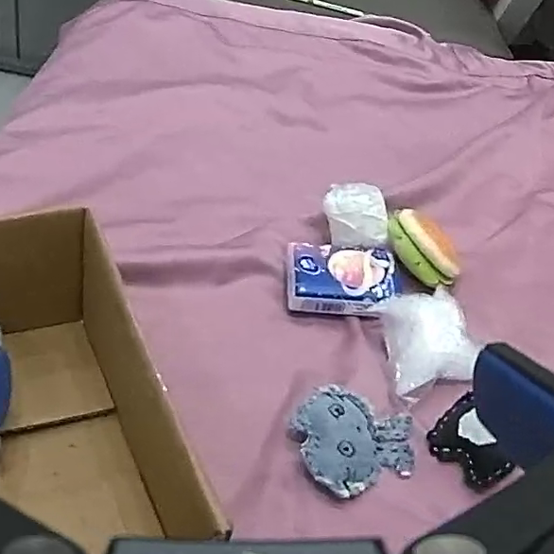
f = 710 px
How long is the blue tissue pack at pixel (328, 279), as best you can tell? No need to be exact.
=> about 3 inches
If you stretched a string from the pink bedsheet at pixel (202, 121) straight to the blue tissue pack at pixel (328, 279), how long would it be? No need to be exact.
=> about 8 inches
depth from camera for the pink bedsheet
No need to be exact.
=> about 24 inches
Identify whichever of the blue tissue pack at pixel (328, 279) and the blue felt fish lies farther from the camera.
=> the blue tissue pack
